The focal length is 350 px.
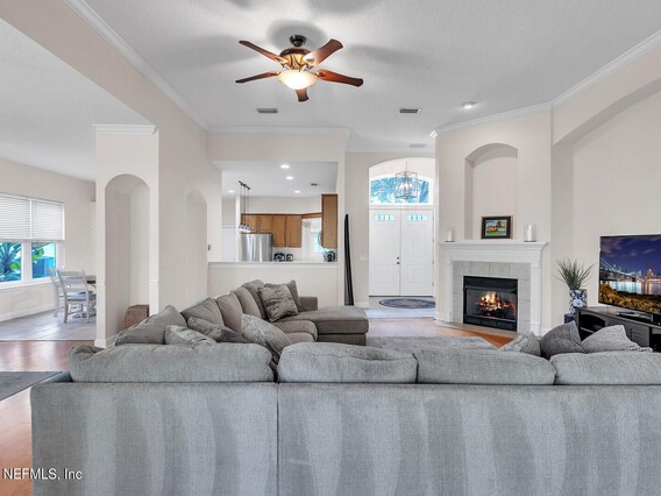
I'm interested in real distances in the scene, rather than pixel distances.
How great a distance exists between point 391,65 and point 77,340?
5274mm

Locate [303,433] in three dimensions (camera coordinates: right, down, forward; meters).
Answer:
(-0.11, 0.78, 1.49)

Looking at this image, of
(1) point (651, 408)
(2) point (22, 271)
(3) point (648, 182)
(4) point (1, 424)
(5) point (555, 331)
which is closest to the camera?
(1) point (651, 408)

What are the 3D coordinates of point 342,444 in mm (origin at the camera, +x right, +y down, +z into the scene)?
(51, 816, 1477)

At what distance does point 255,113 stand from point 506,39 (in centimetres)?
328

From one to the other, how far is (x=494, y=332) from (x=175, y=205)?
491 centimetres

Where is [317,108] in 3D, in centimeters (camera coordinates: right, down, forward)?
(-19, -193, 492)

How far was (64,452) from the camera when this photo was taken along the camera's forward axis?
1479 millimetres

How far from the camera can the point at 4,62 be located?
9.13 ft

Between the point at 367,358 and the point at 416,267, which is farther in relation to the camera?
the point at 416,267

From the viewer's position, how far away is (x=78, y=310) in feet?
21.6

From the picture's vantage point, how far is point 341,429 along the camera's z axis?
148 cm

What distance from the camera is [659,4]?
2.84 meters

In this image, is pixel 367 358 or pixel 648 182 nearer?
pixel 367 358

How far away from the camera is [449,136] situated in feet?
18.8

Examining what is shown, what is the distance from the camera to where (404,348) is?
14.7ft

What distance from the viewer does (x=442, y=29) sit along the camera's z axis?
3.15m

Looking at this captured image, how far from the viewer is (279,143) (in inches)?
229

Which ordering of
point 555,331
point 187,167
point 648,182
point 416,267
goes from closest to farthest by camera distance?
1. point 555,331
2. point 648,182
3. point 187,167
4. point 416,267

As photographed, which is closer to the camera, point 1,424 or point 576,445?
point 576,445

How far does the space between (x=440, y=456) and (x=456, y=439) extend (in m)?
0.10

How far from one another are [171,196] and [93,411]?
142 inches

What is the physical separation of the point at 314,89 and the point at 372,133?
2.02 meters
